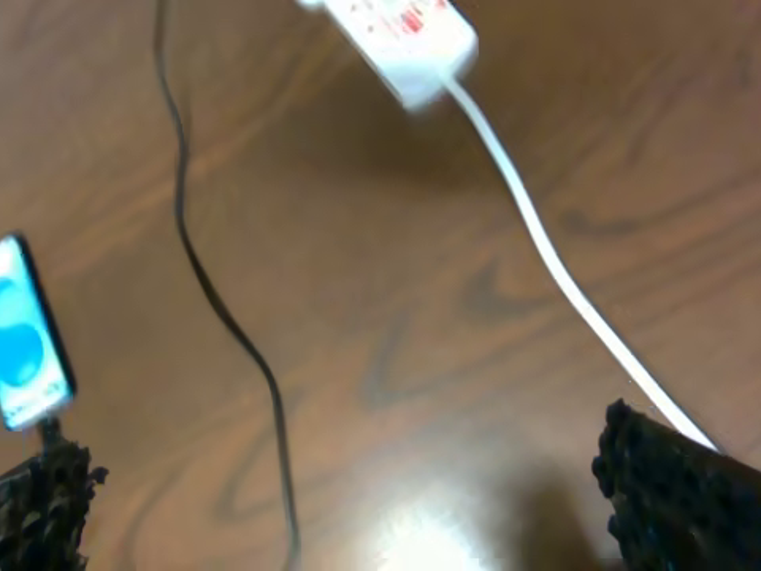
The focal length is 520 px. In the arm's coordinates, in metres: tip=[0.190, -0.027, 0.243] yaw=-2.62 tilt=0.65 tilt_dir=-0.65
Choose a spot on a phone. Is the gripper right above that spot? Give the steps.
Phone: at (15, 324)
Where the gripper would land: (435, 398)
Gap right in the picture ≈ -0.350 m
Gap up in the picture ≈ 0.053 m
Picture right, in the arm's axes = (cos(yaw), sin(yaw)) = (cos(-2.62), sin(-2.62)) = (-0.867, -0.498)
Picture up, in the arm's axes = (-sin(yaw), cos(yaw)) = (0.498, -0.867)
Move = gap right · picture right + gap up · picture up = -0.350 · (-0.867, -0.498) + 0.053 · (0.498, -0.867) = (0.330, 0.128) m
Target = tip + move = (0.190, -0.027) + (0.330, 0.128) = (0.520, 0.101) m
Distance to move = √(0.330² + 0.128²) = 0.354 m
Lined up (within 0.02 m)? 0.354 ≥ 0.02, so no
